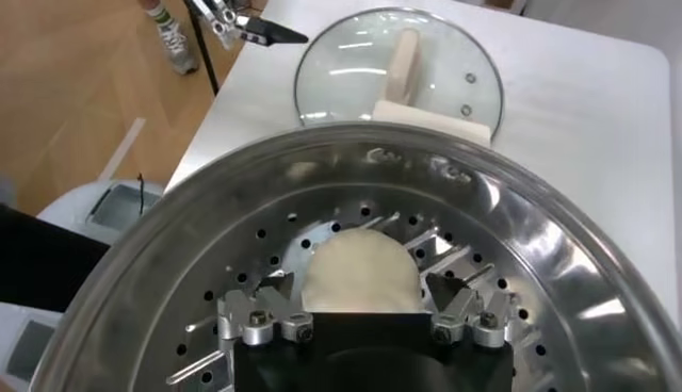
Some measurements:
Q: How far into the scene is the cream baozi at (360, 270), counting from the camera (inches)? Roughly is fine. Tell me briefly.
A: Approximately 8 inches.
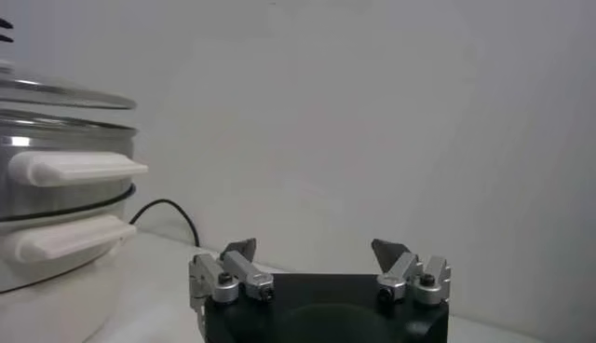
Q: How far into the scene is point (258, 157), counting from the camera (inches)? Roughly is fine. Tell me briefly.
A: Approximately 22 inches.
